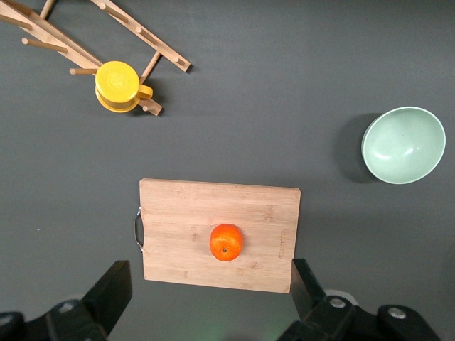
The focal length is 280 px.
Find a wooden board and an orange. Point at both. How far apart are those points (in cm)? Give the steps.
Wooden board: at (180, 211), depth ≈ 58.2 cm
Orange: at (226, 238), depth ≈ 53.1 cm
Difference across the image ≈ 10.7 cm
Depth difference = 58.2 - 53.1 = 5.1 cm
Distance = √(difference across the image² + depth difference²) = √(10.7² + 5.1²) = 11.9 cm
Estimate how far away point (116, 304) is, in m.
0.131
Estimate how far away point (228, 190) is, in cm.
56.2
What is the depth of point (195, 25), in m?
0.505
